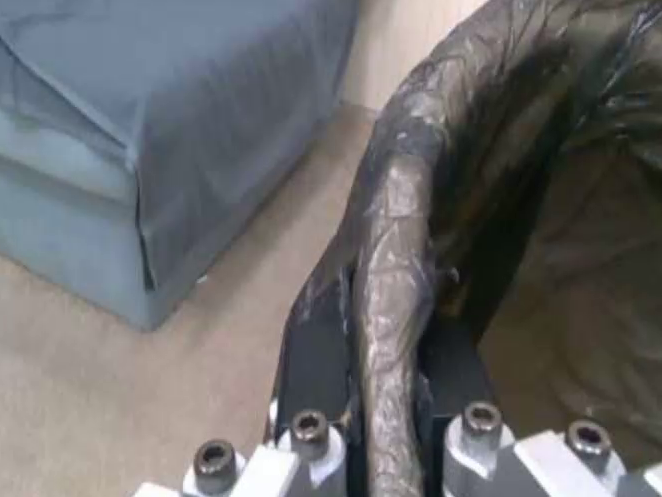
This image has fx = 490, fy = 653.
(1) What is the true 3D distance from the surface at (7, 77) to the bin seen at (395, 261) (centimeters)? Return JSON.
Solution: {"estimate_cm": 60.9}
(2) how far is it the surface at (544, 131) to the surface at (399, 63)
Use centimeters. Return JSON.
Solution: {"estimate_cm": 111.8}
(3) What is the distance between the camera and the bin seen at (395, 261) (centimeters)? Return JSON.
Solution: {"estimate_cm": 11.8}
(4) Compute the norm of the vector from the surface at (91, 409) to the surface at (62, 11). Use centimeters. Return JSON.
Solution: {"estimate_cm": 39.9}
(5) Of the surface at (544, 131) and the surface at (91, 409), which lies nearer to the camera? Return JSON.
Solution: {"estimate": "surface at (544, 131)"}
